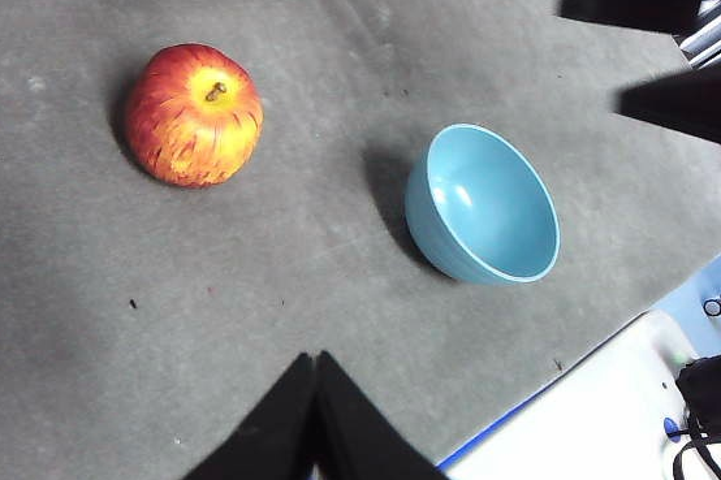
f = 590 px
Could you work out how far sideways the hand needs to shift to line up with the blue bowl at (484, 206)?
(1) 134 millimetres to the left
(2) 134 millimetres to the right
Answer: 2
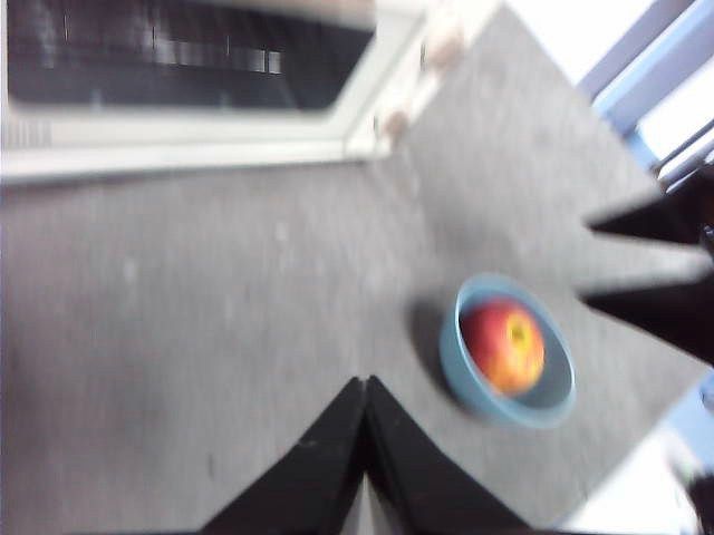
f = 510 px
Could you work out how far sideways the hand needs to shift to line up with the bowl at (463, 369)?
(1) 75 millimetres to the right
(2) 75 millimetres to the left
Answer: 1
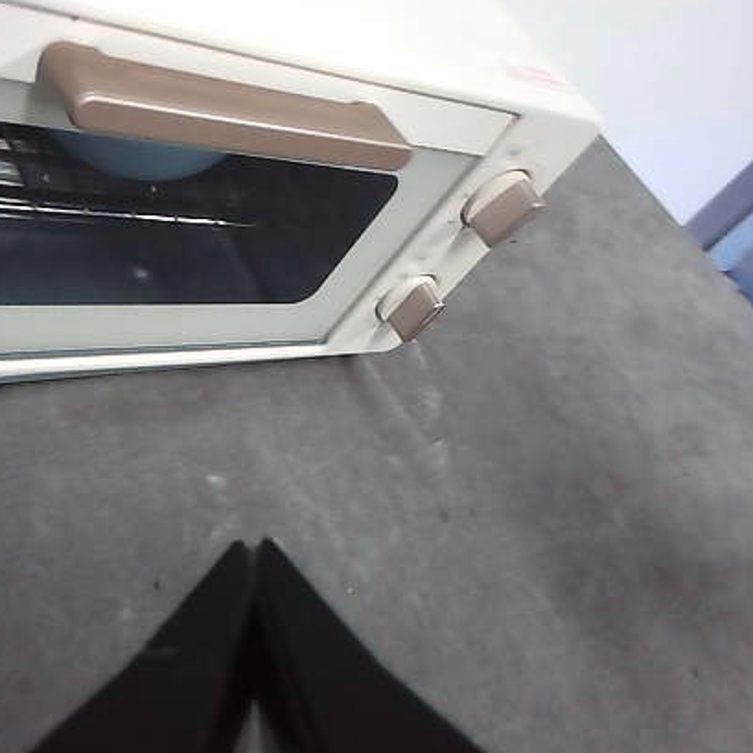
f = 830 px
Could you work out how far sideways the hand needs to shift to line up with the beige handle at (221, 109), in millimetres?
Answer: 11 millimetres to the left
